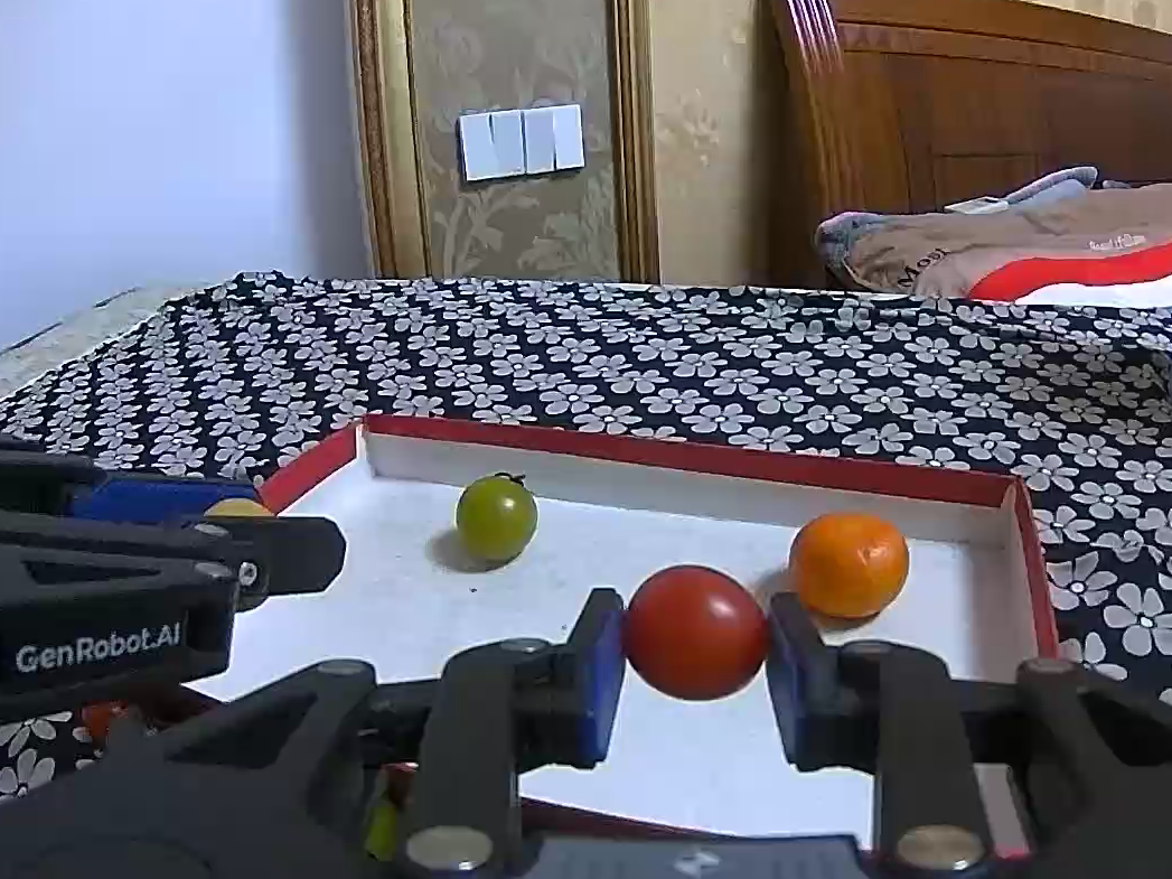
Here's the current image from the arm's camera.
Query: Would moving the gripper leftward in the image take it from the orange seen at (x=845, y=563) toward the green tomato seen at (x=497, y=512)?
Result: Yes
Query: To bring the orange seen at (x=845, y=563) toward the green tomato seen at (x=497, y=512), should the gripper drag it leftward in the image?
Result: Yes
